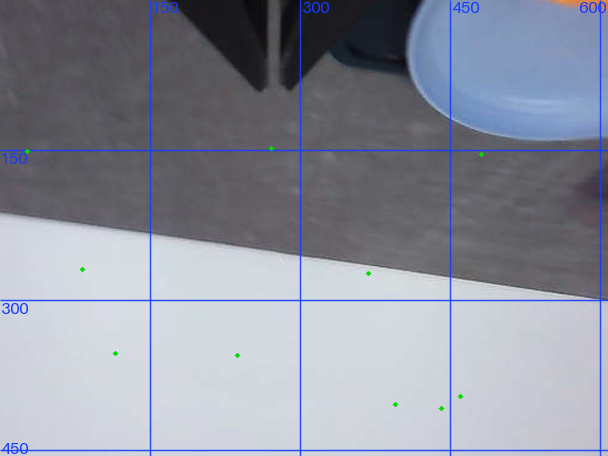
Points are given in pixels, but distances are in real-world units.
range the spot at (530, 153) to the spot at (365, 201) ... 0.173 m
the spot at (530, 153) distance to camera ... 0.478 m
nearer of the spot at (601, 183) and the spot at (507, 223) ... The spot at (601, 183)
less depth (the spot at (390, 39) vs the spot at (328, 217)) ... The spot at (390, 39)
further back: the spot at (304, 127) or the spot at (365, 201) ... The spot at (365, 201)
